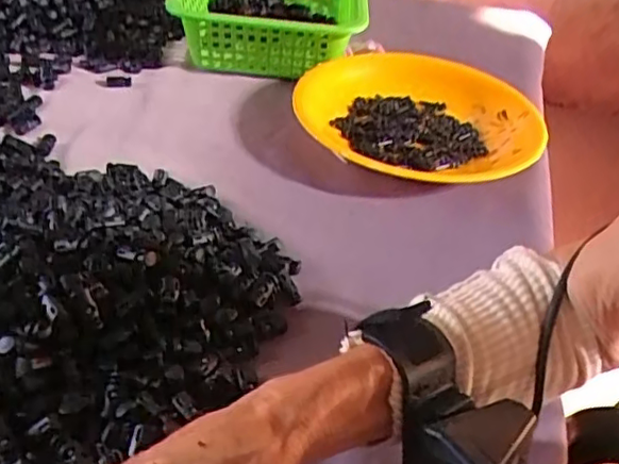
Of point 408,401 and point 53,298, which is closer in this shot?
point 408,401

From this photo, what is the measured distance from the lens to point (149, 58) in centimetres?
75.6

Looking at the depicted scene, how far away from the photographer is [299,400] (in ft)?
0.808

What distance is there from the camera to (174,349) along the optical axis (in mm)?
404

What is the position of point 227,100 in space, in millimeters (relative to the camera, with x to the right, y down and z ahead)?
(-92, -145, 706)

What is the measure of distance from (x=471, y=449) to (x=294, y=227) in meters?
0.295

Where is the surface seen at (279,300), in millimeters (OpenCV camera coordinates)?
(-22, 50, 464)

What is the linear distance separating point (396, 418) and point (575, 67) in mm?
1753

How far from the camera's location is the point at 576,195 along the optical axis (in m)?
1.880

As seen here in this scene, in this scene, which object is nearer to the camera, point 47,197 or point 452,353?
point 452,353

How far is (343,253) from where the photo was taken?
52.6 cm

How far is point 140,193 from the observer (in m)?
0.518

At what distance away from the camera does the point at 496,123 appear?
695mm

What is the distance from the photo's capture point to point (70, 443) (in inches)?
13.72

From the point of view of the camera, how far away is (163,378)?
38.6 cm

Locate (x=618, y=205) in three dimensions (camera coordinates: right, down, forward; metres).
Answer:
(0.895, -0.075, 1.908)

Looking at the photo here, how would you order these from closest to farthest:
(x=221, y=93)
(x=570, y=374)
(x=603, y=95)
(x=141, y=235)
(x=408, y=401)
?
(x=408, y=401), (x=570, y=374), (x=141, y=235), (x=221, y=93), (x=603, y=95)

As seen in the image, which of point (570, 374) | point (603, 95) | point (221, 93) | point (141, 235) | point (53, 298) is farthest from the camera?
point (603, 95)

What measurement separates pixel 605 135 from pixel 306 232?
5.195 feet

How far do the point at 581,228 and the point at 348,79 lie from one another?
1.376 metres

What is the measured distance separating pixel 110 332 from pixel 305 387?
191 millimetres

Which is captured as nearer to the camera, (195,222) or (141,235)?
(141,235)

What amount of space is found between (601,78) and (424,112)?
52.39 inches
